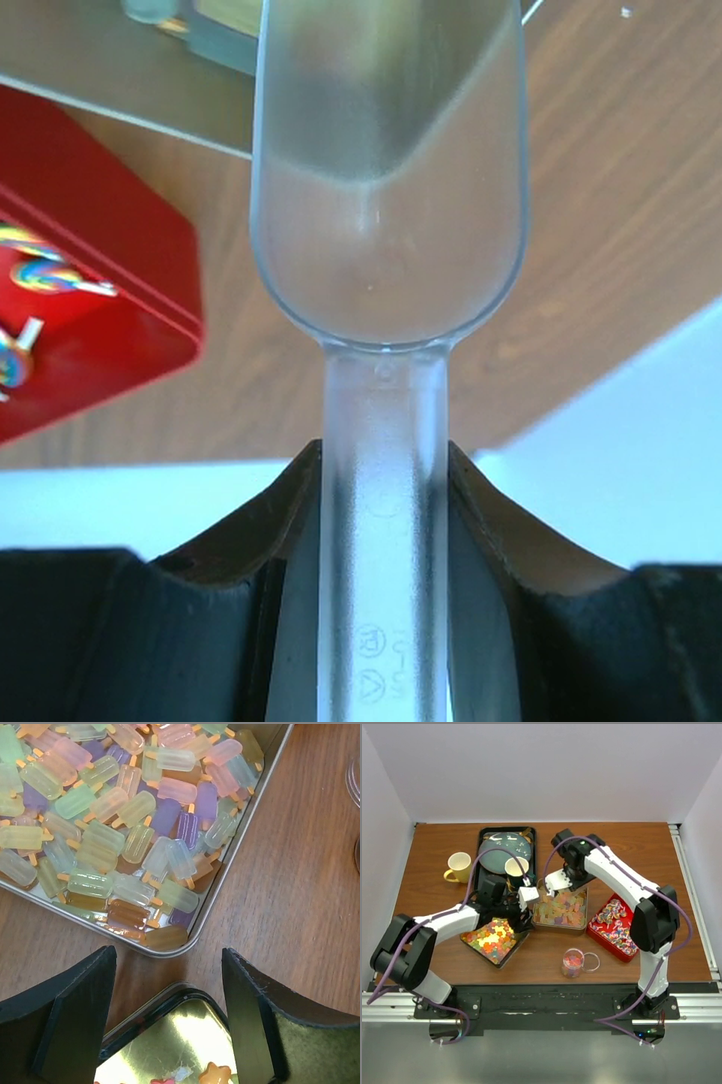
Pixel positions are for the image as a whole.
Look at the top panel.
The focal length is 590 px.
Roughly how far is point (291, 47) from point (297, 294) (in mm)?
43

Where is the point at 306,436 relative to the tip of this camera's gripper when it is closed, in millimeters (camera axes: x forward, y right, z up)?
(379, -54, -47)

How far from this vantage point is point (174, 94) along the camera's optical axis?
6.76 inches

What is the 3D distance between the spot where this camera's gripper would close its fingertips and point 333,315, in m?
0.05

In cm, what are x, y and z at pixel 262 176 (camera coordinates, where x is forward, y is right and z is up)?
(10.7, -1.7, 3.3)

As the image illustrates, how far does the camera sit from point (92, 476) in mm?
538

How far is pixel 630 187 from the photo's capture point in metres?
0.31

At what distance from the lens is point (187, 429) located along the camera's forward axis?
465 millimetres

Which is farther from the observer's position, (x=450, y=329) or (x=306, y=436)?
(x=306, y=436)

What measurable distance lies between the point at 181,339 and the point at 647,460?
42.0 cm

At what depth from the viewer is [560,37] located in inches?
8.78

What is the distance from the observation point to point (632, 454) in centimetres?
52.0

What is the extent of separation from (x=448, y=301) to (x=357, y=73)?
4.3 cm

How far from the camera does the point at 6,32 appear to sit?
150 millimetres

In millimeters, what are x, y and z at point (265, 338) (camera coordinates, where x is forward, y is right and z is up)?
(370, -59, 14)

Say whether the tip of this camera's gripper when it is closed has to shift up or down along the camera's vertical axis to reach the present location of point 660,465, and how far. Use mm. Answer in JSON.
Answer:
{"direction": "down", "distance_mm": 69}

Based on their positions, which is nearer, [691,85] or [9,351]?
[691,85]

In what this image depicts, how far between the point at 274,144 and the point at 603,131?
22.1 centimetres

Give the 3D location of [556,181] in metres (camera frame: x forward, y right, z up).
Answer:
(0.294, 0.098, 0.091)

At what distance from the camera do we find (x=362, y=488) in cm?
10.4

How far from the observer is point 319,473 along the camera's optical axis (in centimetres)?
11.2

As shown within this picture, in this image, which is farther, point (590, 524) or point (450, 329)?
point (590, 524)

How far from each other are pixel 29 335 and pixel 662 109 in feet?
1.06

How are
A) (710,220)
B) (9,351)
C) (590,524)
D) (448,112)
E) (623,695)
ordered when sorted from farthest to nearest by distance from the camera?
(590,524) > (710,220) > (9,351) > (448,112) > (623,695)

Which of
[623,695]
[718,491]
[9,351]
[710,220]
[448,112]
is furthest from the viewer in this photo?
[718,491]

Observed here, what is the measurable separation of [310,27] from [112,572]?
9.9 cm

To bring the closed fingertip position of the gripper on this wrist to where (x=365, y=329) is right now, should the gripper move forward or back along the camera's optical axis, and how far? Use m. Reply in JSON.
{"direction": "back", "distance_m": 0.042}
